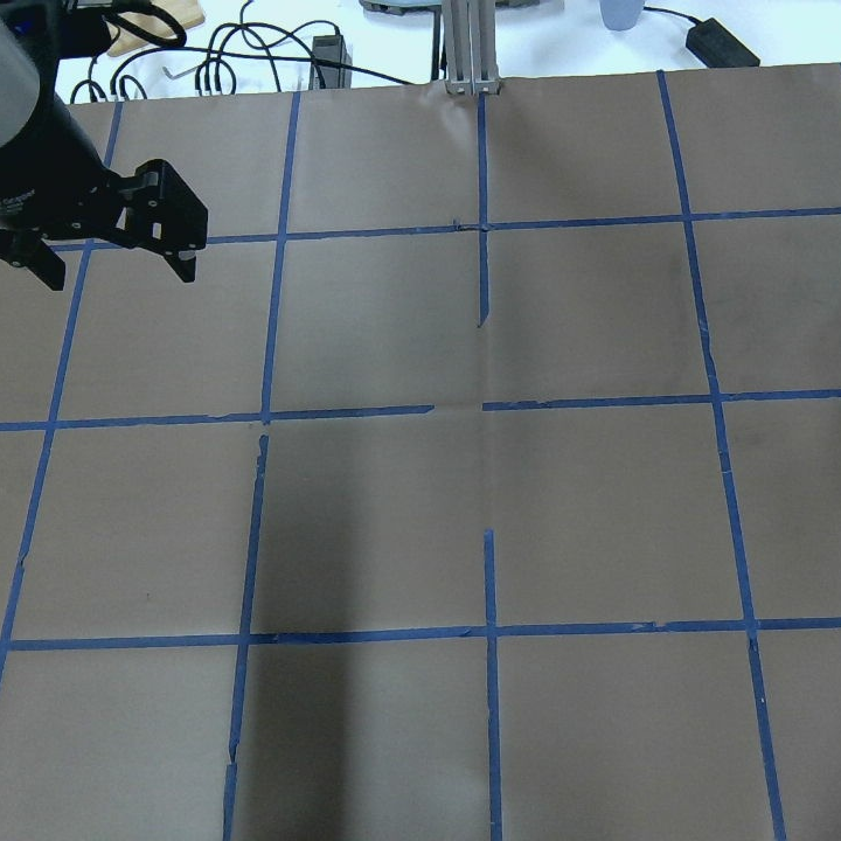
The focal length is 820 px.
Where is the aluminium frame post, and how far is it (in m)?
(471, 32), 0.976 m
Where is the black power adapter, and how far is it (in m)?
(709, 41), 1.166 m
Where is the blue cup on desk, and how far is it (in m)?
(620, 15), 1.191 m
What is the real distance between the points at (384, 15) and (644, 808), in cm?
112.3
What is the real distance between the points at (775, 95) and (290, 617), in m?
0.866
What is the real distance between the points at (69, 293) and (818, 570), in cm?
89.1
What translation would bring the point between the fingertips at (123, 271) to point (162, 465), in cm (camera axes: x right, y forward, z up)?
-8.9, 31.1, -15.1
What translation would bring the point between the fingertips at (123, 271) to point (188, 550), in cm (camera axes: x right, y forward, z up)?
-4.8, 27.1, -23.6
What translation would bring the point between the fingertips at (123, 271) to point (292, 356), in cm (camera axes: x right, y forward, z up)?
3.9, 36.0, -3.1
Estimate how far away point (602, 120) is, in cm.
104.3
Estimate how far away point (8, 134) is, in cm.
38.9
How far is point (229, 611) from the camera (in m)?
0.807
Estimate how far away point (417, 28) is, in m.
1.232
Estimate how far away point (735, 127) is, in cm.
102.8
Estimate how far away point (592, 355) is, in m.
0.902
